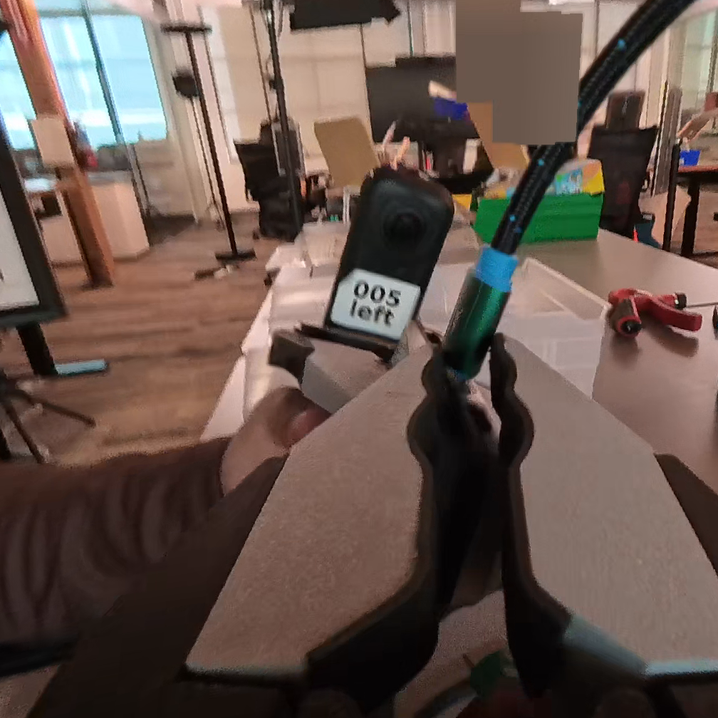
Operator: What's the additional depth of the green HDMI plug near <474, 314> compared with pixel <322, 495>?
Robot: Approximately 4.7 cm.
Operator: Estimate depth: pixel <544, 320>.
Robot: The camera is 43.1 cm from pixel <544, 320>.
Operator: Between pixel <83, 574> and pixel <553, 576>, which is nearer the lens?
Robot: I'd say pixel <553, 576>.
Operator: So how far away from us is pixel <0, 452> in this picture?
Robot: Looks like 88.8 cm.
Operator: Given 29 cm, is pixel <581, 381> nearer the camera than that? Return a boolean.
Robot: false
